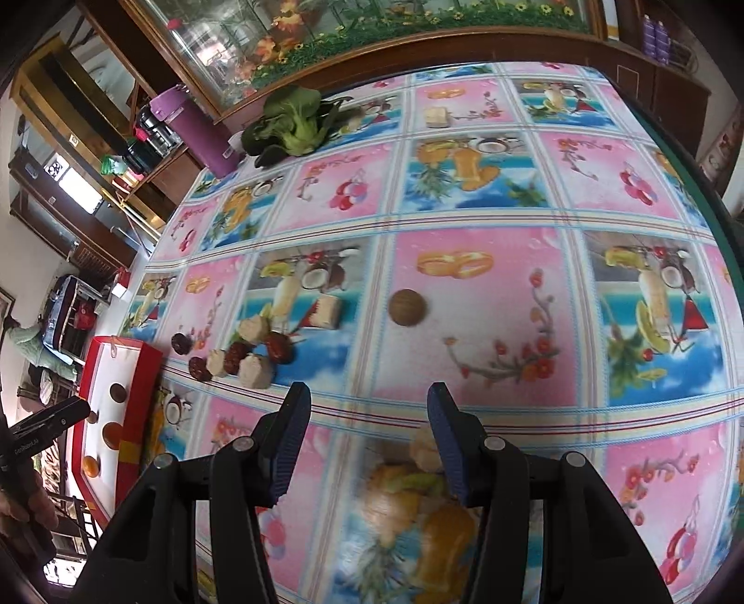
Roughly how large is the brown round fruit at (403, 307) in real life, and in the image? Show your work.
True span ≈ 2.4 cm
Opposite edges: (388, 307), (426, 307)
Span in pixels = 426 - 388 = 38 px
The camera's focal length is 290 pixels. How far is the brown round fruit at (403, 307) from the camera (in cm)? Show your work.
Distance = focal length × true span / span in pixels = 290 × 2.4 / 38 = 18.3 cm
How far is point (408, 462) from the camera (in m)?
0.145
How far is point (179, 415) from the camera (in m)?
0.223
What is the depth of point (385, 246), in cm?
21.8
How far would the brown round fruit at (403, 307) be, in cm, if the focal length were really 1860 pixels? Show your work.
Distance = focal length × true span / span in pixels = 1860 × 2.4 / 38 = 117.5 cm
